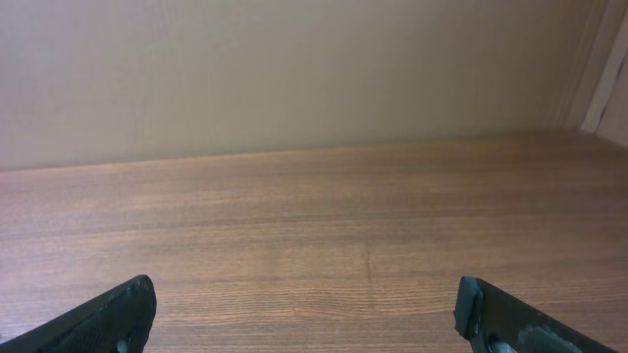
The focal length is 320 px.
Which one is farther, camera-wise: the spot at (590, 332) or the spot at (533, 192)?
The spot at (533, 192)

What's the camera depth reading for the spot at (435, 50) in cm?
55.3 cm

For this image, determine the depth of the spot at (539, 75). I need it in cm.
57.5 cm

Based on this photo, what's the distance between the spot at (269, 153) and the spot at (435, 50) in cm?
35.2 cm

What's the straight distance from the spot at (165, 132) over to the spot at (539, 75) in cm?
70.9 cm

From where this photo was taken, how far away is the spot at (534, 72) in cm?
57.2 cm

